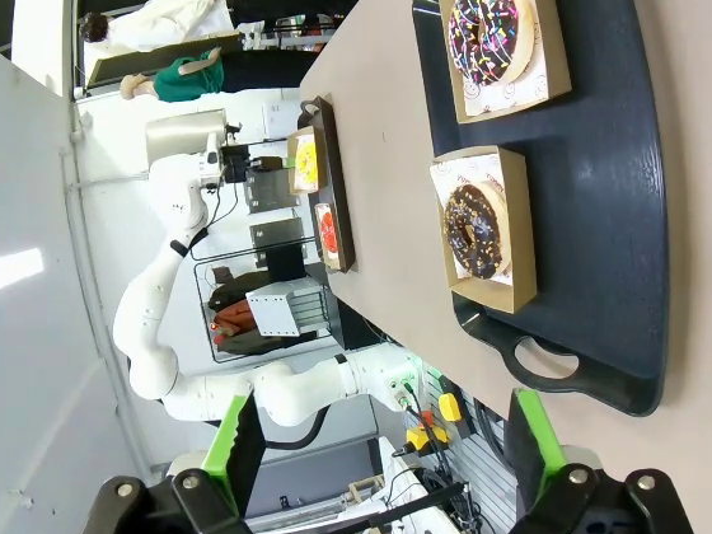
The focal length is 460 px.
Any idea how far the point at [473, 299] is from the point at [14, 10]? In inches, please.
approximately 184.8 inches

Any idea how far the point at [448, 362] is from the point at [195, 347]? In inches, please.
approximately 156.5 inches

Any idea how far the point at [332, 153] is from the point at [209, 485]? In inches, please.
approximately 34.8 inches

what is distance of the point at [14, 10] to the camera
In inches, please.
approximately 113.4 inches

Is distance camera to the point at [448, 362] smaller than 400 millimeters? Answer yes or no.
no

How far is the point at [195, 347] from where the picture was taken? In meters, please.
approximately 4.187 meters

